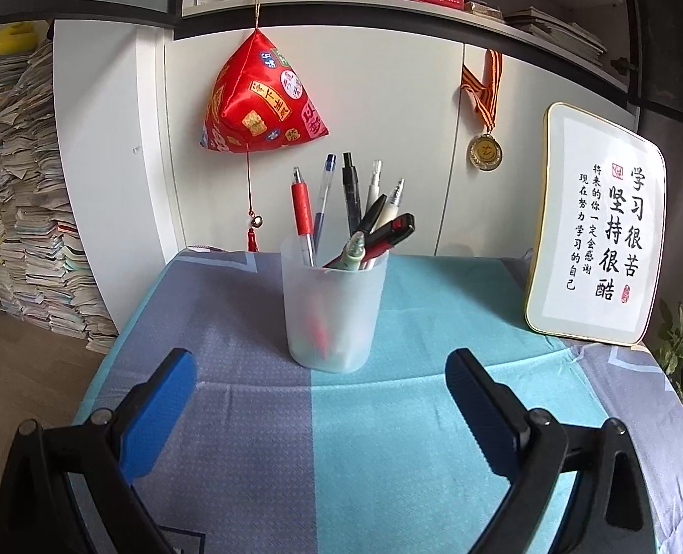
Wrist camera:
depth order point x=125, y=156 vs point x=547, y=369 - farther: Point x=125, y=156
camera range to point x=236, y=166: 50.0cm
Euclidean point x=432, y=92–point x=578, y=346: 43.6cm
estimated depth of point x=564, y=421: 17.9cm
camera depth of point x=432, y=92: 43.7cm
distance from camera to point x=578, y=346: 24.5cm
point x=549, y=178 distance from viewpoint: 24.1cm
